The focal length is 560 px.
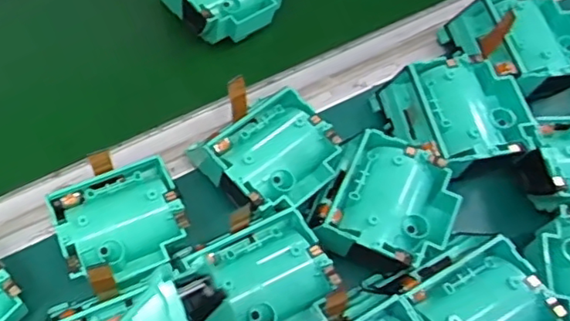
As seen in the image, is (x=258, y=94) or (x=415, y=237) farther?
(x=258, y=94)

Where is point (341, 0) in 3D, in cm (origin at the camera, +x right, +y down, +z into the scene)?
(4.9, -14.9, 54.0)

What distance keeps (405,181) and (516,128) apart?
0.085 metres

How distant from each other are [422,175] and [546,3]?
182 mm

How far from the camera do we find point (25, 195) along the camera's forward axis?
349mm

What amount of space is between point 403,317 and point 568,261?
102 mm

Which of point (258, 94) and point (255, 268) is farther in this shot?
point (258, 94)

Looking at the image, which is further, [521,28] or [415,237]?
[521,28]

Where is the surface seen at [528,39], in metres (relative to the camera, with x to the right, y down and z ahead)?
(0.162, -0.085, 0.430)

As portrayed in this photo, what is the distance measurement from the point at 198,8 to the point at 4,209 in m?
0.196

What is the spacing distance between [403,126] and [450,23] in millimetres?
107

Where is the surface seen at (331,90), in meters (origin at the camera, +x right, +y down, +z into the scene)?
(0.032, -0.053, 0.434)

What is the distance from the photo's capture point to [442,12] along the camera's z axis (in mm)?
477

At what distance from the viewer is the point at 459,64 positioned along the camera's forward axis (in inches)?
15.92

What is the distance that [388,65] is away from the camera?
0.454 meters

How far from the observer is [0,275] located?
28.7cm

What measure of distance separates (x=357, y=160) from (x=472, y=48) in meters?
0.146

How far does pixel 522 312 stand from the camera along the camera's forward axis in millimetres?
344

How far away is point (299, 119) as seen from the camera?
0.367 meters

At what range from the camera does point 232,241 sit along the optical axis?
0.328m

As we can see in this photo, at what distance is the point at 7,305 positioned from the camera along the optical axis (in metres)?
0.290
